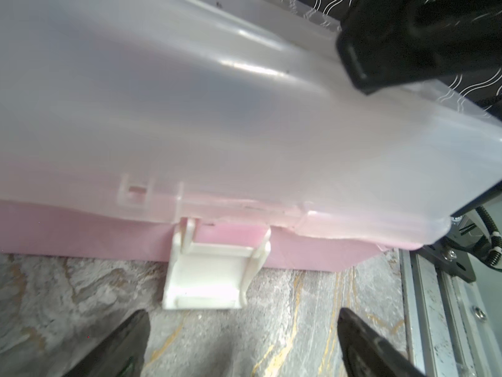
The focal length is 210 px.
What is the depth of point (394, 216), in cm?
10.6
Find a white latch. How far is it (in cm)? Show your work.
Position in the image: (213, 271)
Edges: (169, 262), (257, 272)
Apparent size = √((257 - 169)² + (272 - 262)²) = 89 px
True size ≈ 4.6 cm
Distance = focal length · true size / apparent size = 210 · 4.6 / 89 = 10.9 cm
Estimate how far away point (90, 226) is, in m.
0.095
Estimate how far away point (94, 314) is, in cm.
10.5
